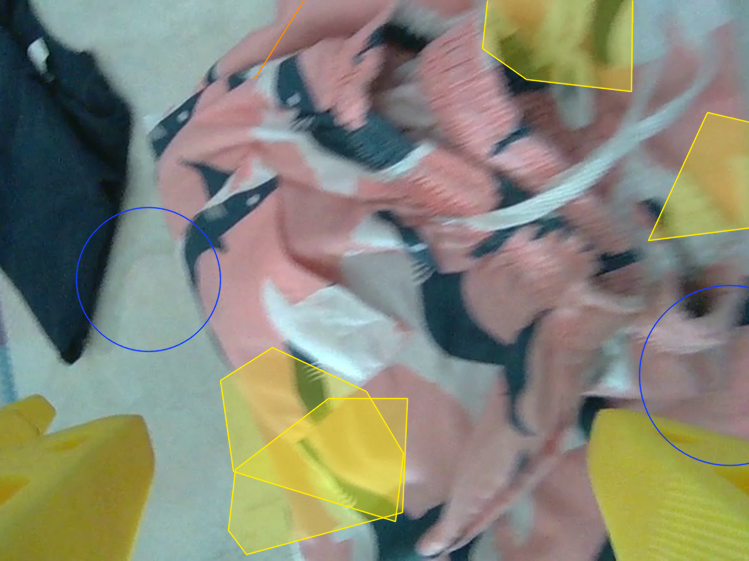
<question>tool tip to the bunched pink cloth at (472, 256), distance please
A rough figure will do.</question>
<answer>116 millimeters</answer>
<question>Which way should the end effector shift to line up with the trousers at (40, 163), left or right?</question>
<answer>Left</answer>
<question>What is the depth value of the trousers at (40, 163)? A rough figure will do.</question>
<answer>415 millimeters</answer>
